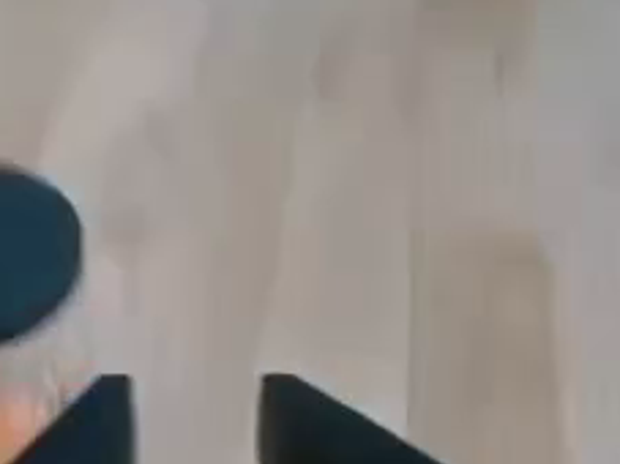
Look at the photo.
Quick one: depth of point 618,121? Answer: 0.380 meters
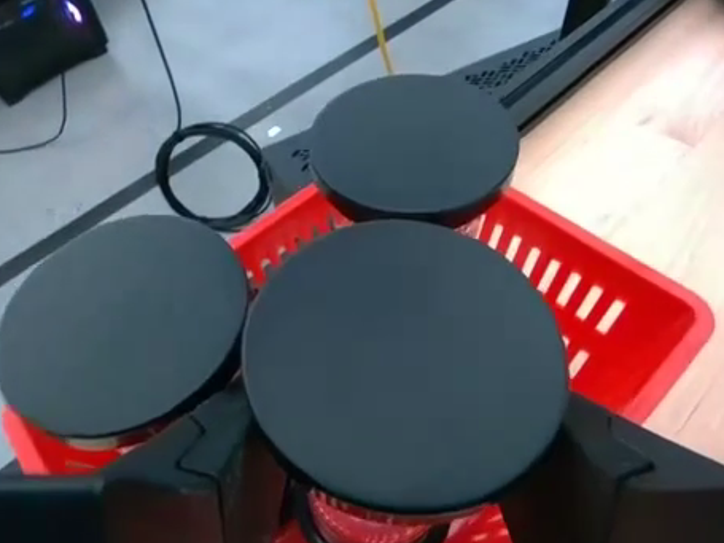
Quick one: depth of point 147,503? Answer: 0.040 meters
